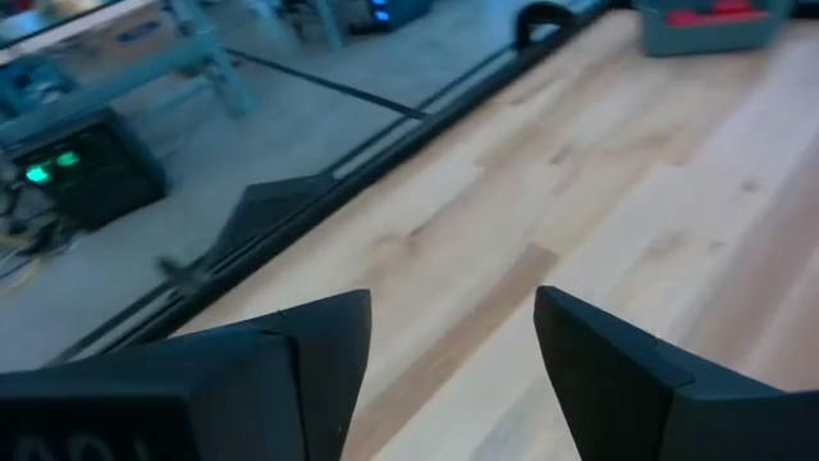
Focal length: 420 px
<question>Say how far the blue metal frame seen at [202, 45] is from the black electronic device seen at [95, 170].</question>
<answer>Straight line: 95.5 cm.</answer>
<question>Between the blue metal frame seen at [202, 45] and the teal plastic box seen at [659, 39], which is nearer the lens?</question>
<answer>Closer: the teal plastic box</answer>
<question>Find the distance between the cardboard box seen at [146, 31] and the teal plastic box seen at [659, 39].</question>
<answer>That's roughly 284.0 cm.</answer>
